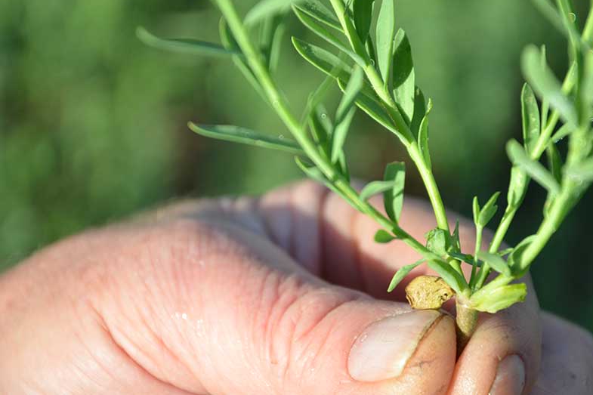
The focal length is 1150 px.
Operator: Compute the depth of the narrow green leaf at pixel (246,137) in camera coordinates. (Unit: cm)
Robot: 16.5
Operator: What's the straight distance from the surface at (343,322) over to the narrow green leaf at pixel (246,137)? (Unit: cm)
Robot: 9.1
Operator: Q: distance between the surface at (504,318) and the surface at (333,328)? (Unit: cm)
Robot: 3.7
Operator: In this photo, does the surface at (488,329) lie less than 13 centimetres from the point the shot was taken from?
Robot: No.
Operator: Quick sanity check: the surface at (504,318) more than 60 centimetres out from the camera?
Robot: No.
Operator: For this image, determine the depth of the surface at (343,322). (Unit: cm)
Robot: 24.6
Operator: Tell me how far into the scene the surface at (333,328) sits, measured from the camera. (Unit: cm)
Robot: 24.6
